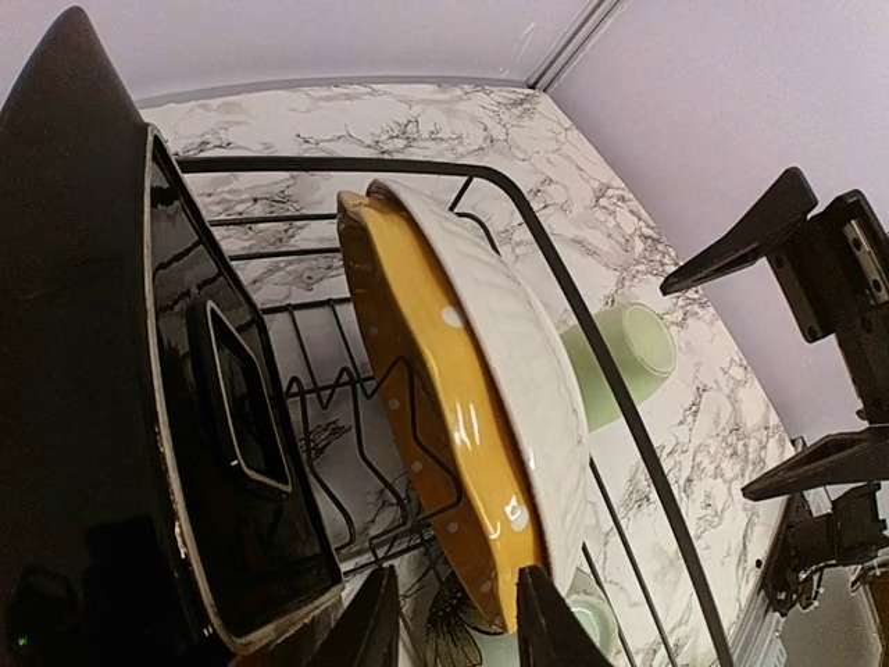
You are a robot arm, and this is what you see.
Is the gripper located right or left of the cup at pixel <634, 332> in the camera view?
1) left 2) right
1) left
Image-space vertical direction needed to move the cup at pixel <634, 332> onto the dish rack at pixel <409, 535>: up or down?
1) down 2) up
1) down
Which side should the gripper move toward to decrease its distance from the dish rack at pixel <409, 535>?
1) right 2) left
2) left
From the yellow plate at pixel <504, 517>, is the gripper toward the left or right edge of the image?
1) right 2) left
2) left
